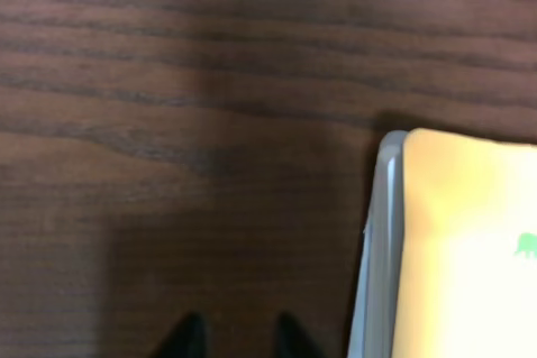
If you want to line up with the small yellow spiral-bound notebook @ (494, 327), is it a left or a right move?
right
